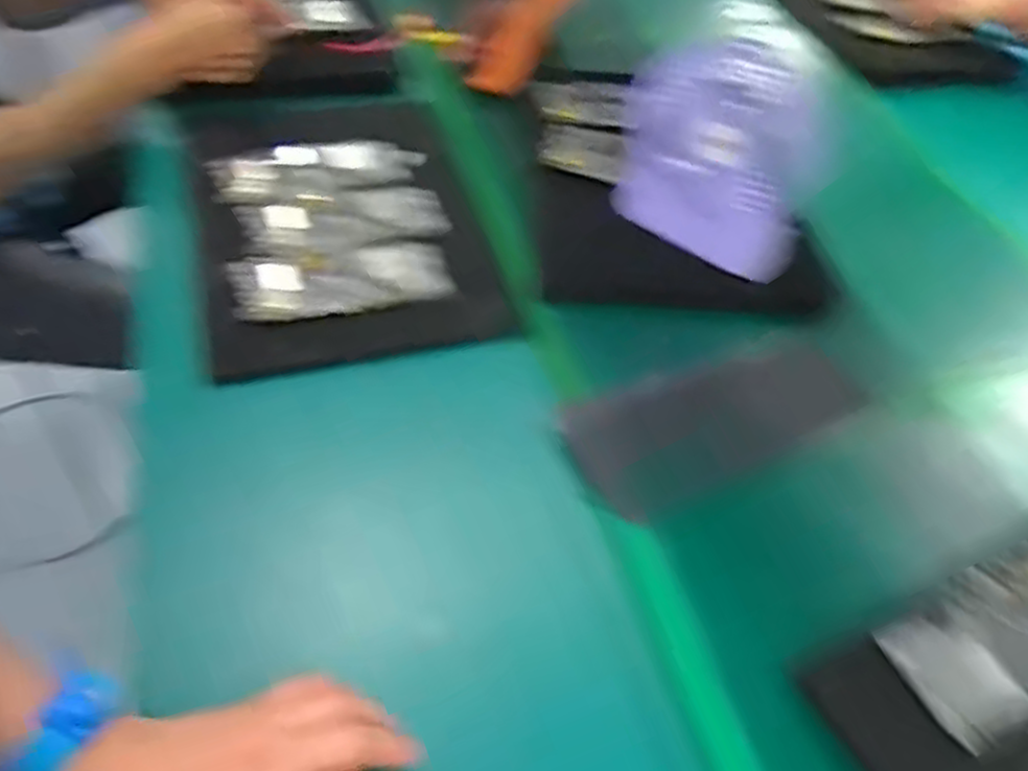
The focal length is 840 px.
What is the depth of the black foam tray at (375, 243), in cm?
76.4
